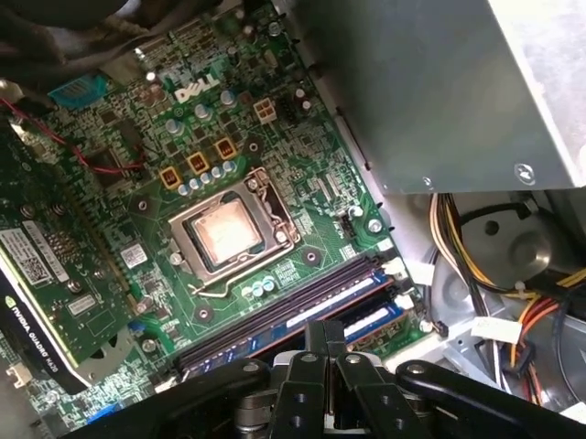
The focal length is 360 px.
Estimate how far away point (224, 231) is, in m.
0.214
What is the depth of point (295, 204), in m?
0.221
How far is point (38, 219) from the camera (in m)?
0.172
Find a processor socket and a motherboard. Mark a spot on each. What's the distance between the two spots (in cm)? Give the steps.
Processor socket: pixel (229, 235), depth: about 21.4 cm
Motherboard: pixel (189, 217), depth: about 21.4 cm
Difference across the image: about 2.6 cm
Depth difference = 21.4 - 21.4 = 0.0 cm
Total distance = sqrt(difference across the image^2 + depth difference^2) = sqrt(2.6^2 + 0.0^2) = 2.6 cm
